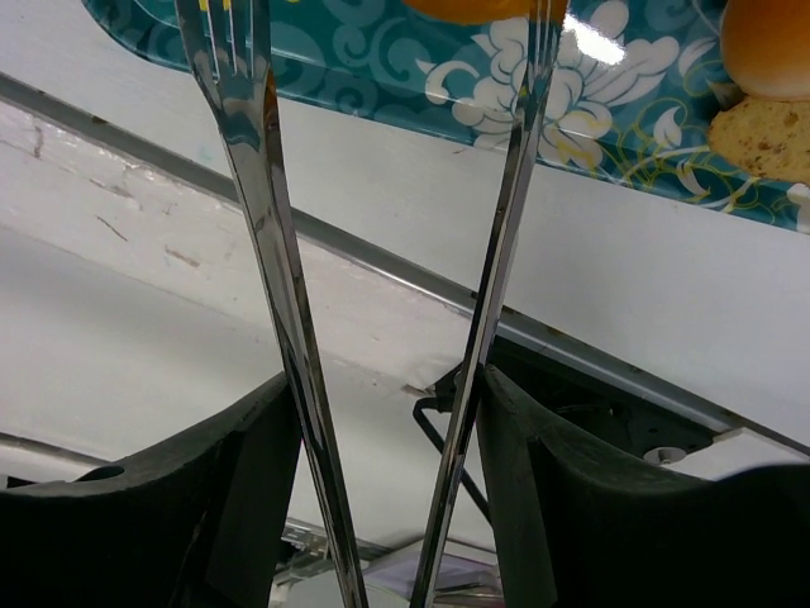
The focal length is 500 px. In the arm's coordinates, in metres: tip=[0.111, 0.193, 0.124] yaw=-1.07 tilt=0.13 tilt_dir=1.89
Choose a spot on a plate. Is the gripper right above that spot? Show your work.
Plate: pixel (639, 85)
Where the gripper would land: (423, 178)
Error right in the image ≈ 0.074 m
Error up in the image ≈ 0.046 m
Image right, in the arm's axes = (cos(yaw), sin(yaw)) = (cos(-1.07), sin(-1.07)) = (0.480, -0.877)
Image up, in the arm's axes = (-sin(yaw), cos(yaw)) = (0.877, 0.480)
Move = error right × image right + error up × image up = 0.074 × (0.480, -0.877) + 0.046 × (0.877, 0.480) = (0.076, -0.043) m
Target = tip + move = (0.111, 0.193) + (0.076, -0.043) = (0.187, 0.150) m
Distance to move = √(0.076² + (-0.043)²) = 0.087 m
Lined up (within 0.02 m)? 0.087 ≥ 0.02, so no
